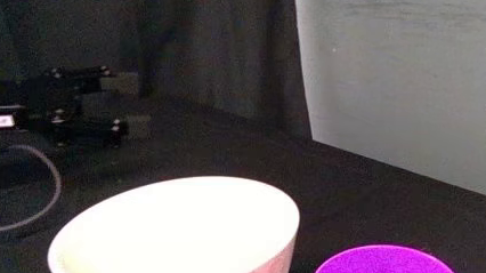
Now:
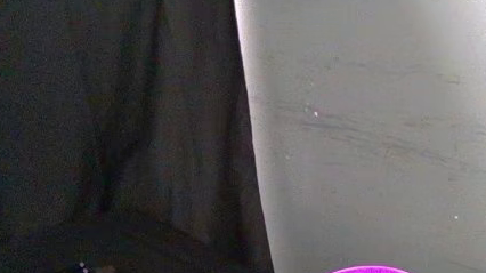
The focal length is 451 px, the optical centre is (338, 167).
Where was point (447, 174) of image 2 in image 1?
out of view
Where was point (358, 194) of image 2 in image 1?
[411, 80]
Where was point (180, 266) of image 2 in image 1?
[216, 129]
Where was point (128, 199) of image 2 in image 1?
[168, 87]
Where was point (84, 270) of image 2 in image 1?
[106, 72]
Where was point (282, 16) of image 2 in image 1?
out of view
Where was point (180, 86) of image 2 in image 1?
out of view
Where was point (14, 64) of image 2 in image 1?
out of view
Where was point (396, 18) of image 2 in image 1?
out of view
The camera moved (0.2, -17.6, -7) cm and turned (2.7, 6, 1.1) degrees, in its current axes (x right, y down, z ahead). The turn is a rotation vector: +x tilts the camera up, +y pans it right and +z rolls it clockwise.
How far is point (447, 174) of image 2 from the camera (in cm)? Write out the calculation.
Same point in image 1: out of view, so can't triangulate
Depth by eye ≈ 77.3 cm
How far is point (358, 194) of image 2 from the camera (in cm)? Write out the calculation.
Same point in image 1: (411, 80)
Lens distortion: small
Without the rotation = (411, 80) rotated by (-2.7, -6, -1.1) degrees = (361, 102)
Disparity in y = 102 − 194 = -92 px
Pixels from centre = 102 − 167 = -65 px
Depth = (focal length × move down − pixels from centre × move ahead) / disparity = (451 × (-17.6) − (-65) × (-7)) / (-92) = (-7937.6 − 455) / (-92) = -8392.6 / (-92) = 91.2 cm
